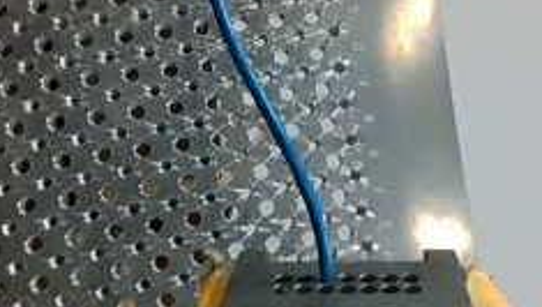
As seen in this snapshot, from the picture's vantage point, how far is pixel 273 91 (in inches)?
14.90

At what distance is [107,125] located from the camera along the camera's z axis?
1.221 feet

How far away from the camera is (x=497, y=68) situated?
0.391 m

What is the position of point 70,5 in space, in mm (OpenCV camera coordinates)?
(-103, -76, 377)

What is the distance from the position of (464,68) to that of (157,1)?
172 mm

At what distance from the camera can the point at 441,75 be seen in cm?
38.5

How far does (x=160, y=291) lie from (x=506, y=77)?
0.226m

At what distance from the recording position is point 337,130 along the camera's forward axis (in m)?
0.379

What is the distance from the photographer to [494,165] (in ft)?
1.277

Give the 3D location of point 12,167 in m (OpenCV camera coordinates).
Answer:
(-0.131, 0.008, 0.369)

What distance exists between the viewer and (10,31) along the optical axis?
1.226 ft

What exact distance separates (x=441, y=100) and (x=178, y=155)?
147 mm

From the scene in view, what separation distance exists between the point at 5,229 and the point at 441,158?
23.3cm

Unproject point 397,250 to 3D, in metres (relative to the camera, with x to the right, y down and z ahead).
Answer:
(0.070, 0.053, 0.376)

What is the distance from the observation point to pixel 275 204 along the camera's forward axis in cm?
37.4

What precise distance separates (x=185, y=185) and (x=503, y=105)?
185mm

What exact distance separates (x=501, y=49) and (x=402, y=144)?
8.1cm

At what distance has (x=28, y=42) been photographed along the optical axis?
1.225 feet
